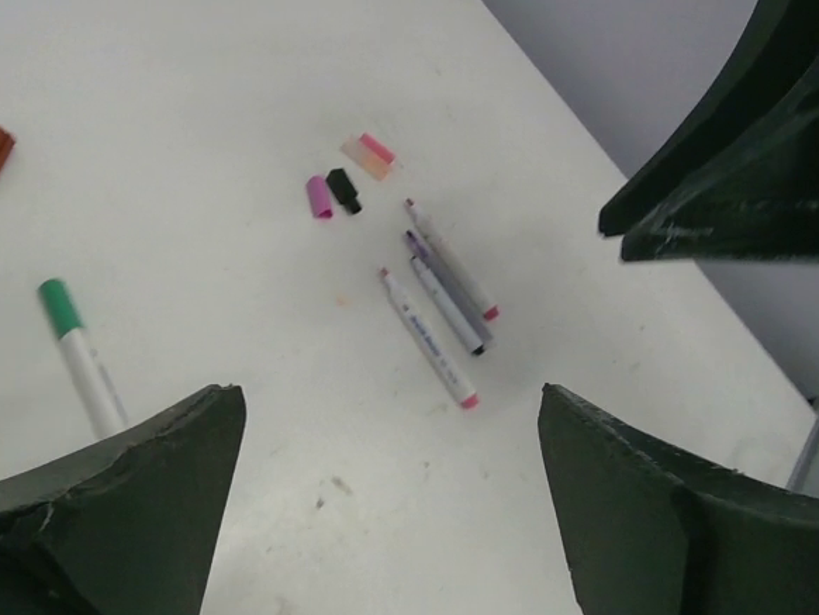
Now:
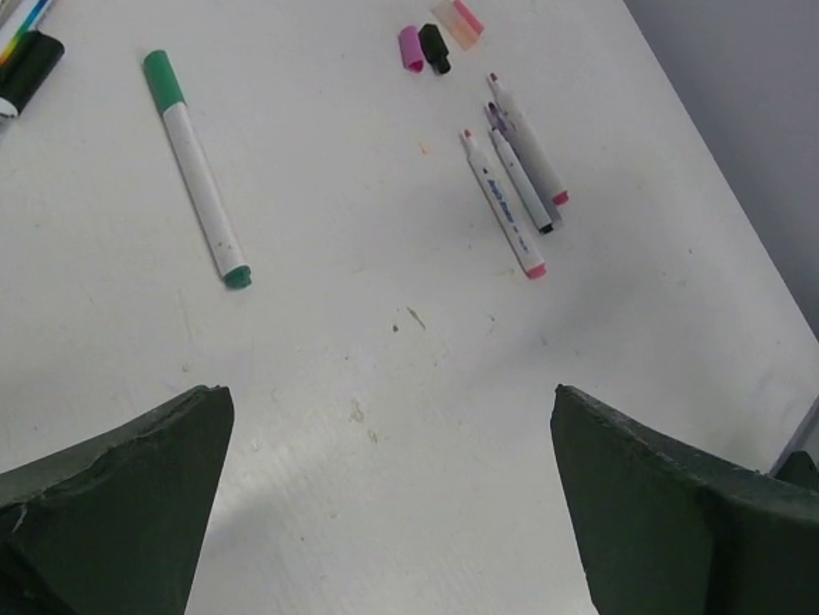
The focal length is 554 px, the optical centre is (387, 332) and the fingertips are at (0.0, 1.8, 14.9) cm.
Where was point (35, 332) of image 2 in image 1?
out of view
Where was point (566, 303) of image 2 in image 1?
[506, 425]
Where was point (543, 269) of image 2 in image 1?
[477, 397]
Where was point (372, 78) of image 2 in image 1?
[280, 240]
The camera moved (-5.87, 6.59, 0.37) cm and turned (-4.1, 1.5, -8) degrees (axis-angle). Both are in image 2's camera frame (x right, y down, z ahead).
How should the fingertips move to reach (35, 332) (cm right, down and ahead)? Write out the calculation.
Same point in image 1: out of view, so can't triangulate
Depth by eye ≈ 20.4 cm
Right of the camera = (x - centre x) × depth / focal length = (35 - 387) × 20.4 / 554 = -13.0 cm
Down from the camera = (y - centre y) × depth / focal length = (332 - 332) × 20.4 / 554 = 0.0 cm
Offset = (right, down, depth) - fingertips = (-13.0, 0.0, 20.4) - (0.0, 1.8, 14.9) = (-13.0, -1.8, 5.5) cm
If I closed now, would that point be between the fingertips? no
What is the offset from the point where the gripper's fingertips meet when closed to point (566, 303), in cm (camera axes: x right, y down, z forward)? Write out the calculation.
Same point in image 1: (506, 425)
Lens distortion: small
With the camera's turn undone = (506, 425) rotated by (4.1, -1.5, 8) degrees = (479, 399)
Shift in y = 399 - 303 = 96 px
Pixels from centre = 399 - 332 = 67 px
Depth = (focal length × move down - pixels from centre × move ahead) / shift = (554 × 6.59 - 67 × 0.37) / 96 = (3650.86 - 24.79) / 96 = 3626.07 / 96 = 37.8 cm
Right of the camera = (x - centre x) × depth / focal length = (566 - 387) × 37.8 / 554 = 12.2 cm
Down from the camera = (y - centre y) × depth / focal length = (303 - 332) × 37.8 / 554 = -2.0 cm
Offset = (right, down, depth) - fingertips = (12.2, -2.0, 37.8) - (0.0, 1.8, 14.9) = (12.2, -3.8, 22.9) cm
If I closed now, would that point be between the fingertips? no
